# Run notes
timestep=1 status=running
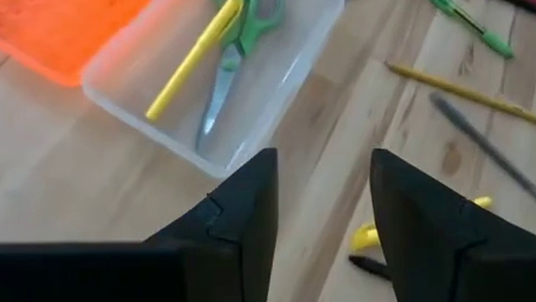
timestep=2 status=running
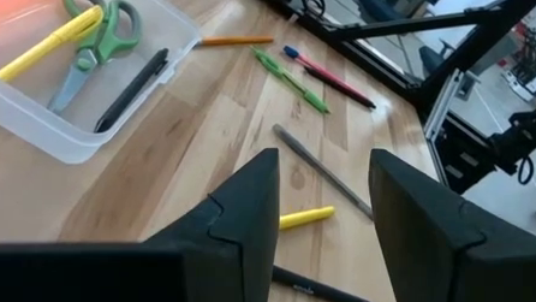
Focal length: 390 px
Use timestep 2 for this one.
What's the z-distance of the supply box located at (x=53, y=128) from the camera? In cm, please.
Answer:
22.8
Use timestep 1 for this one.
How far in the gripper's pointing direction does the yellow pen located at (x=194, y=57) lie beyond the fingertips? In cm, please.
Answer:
21.8
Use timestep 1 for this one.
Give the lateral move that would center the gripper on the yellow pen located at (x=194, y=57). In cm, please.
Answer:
9.4 to the left
